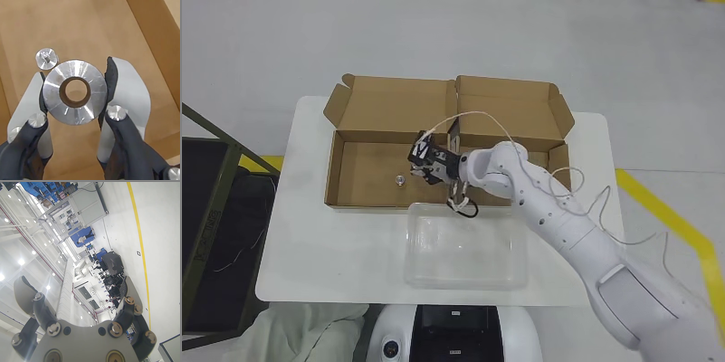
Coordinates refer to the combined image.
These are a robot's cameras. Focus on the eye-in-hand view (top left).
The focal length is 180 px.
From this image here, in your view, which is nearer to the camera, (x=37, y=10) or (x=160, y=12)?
(x=160, y=12)

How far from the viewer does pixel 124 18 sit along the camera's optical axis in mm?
247

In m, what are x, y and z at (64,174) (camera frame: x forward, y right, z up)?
(0.222, -0.032, -0.099)

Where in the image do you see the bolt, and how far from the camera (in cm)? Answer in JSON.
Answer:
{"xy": [47, 58], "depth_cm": 19.2}

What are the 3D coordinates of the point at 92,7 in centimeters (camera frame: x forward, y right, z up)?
(25.1, 0.2, 11.6)

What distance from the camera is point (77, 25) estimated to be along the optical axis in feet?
0.812

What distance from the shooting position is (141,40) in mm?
242

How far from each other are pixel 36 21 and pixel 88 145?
0.182 m

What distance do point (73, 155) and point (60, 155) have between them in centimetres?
1.6

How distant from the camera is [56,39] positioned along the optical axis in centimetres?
24.6

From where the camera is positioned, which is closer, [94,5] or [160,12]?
[160,12]

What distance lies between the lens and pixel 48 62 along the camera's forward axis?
19.5cm

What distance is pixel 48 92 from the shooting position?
0.109m

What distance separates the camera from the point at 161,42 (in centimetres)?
21.2

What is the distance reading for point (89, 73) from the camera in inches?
4.39

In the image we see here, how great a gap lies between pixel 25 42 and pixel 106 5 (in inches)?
4.96

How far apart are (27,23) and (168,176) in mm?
249

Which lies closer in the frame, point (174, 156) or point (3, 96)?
point (174, 156)
